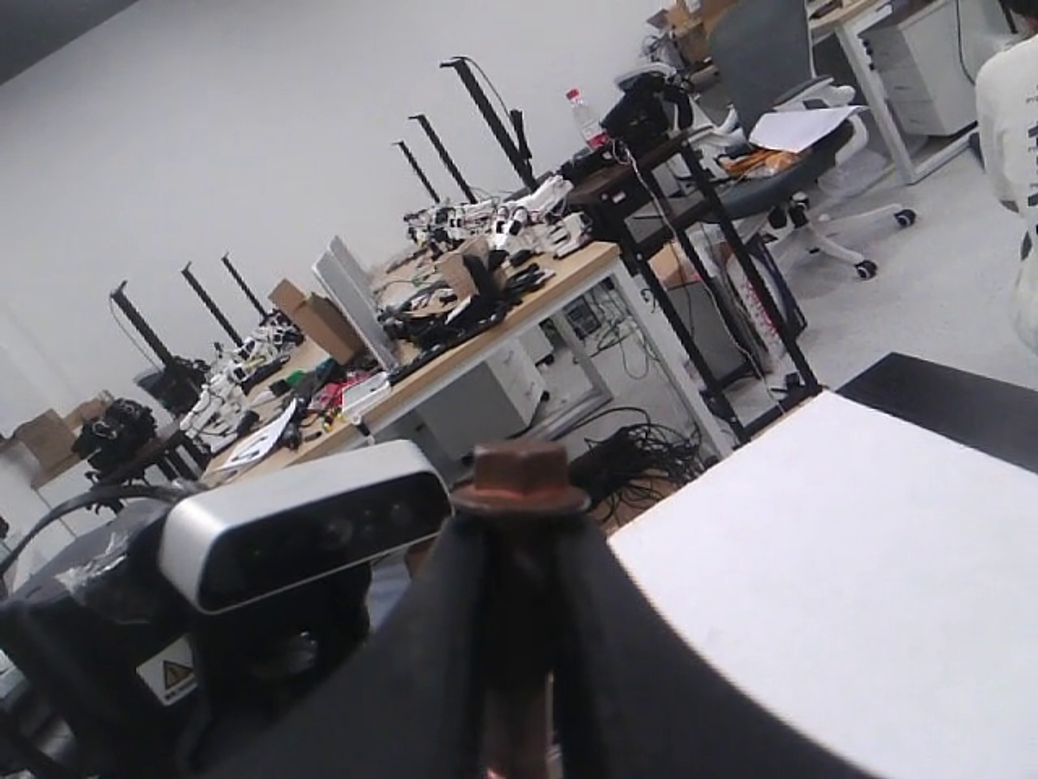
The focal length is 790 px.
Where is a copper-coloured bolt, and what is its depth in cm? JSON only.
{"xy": [521, 477], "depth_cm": 11.0}
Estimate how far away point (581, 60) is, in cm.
481.3
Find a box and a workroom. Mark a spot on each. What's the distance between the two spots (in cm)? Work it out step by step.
Box: at (315, 315), depth ≈ 218.4 cm
Workroom: at (521, 390), depth ≈ 335.8 cm
Offset in the image plane ≈ 62.2 cm
Depth offset = 335.8 − 218.4 = 117.4 cm
Straight-line distance = √(offset in the image plane² + depth offset²) = √(62.2² + 117.4²) = 132.9 cm
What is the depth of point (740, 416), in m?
2.38
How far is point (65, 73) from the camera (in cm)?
461.4
